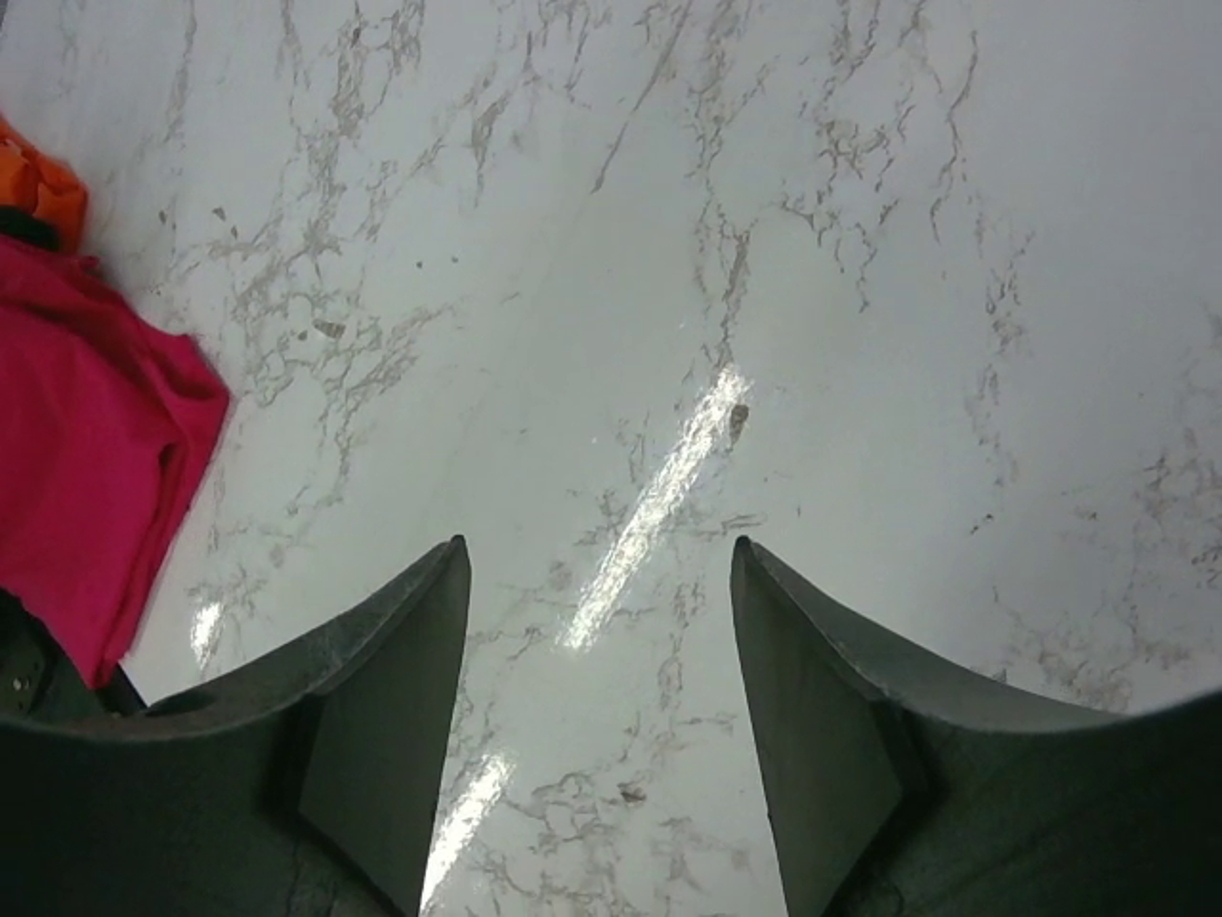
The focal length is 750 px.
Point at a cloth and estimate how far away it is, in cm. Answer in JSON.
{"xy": [111, 402], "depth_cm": 45.8}
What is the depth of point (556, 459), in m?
0.33
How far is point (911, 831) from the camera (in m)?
0.06
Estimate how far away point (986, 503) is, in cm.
24.9
